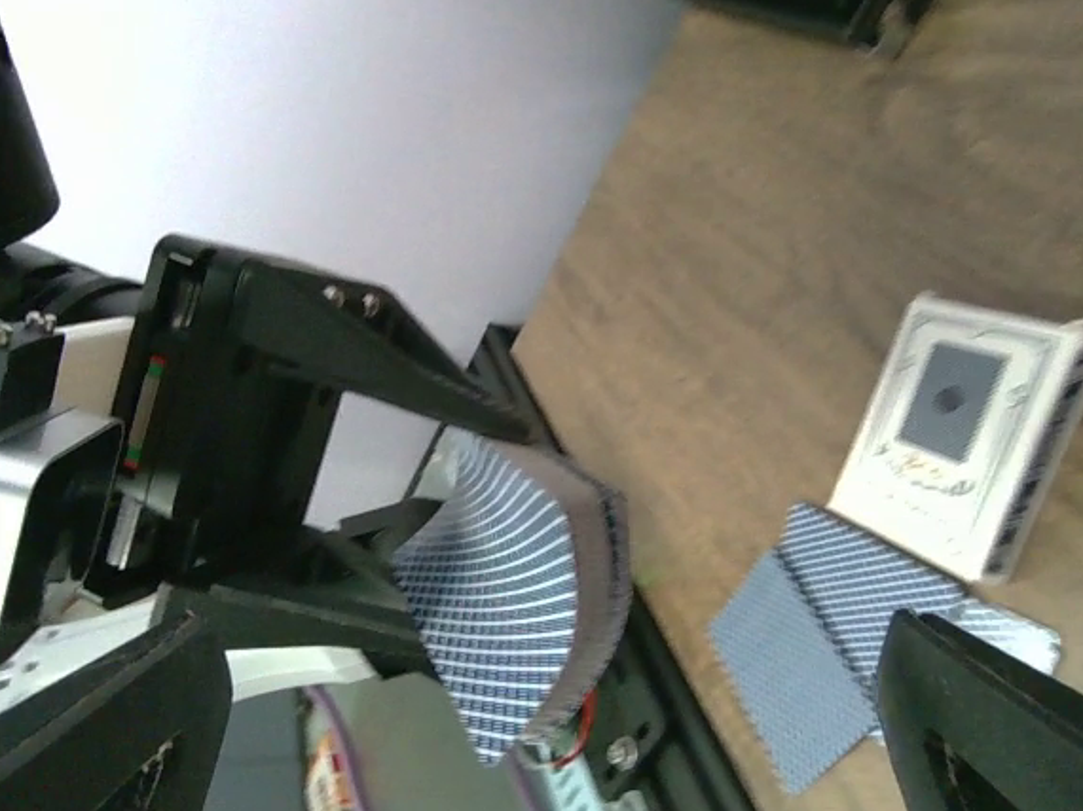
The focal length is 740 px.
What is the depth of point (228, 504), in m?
0.201
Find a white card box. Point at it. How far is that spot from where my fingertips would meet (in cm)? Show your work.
Where the fingertips would meet: at (552, 657), depth ≈ 9.5 cm
White card box: at (981, 395), depth ≈ 25.5 cm
Ahead = object depth − fingertip depth = 25.5 − 9.5 = 16.0 cm
Right of the fingertips ≈ 15.2 cm
Down from the fingertips ≈ -3.3 cm
Total distance = √(ahead² + right² + down²) = √(16.0² + 15.2² + (-3.3)²) = 22.3 cm
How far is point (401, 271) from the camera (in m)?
0.631
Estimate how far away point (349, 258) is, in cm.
61.1
